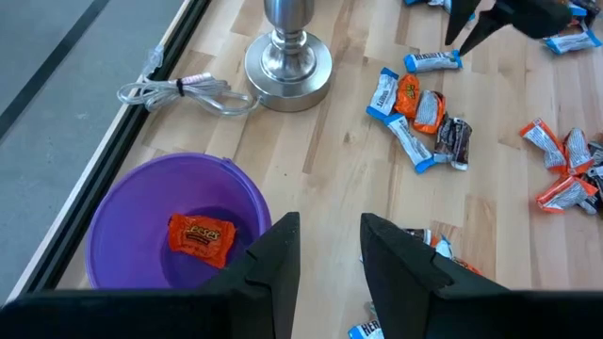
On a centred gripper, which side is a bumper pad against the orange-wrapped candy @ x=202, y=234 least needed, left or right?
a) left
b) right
b)
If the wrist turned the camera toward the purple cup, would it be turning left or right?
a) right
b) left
b)
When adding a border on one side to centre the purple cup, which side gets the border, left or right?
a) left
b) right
a)
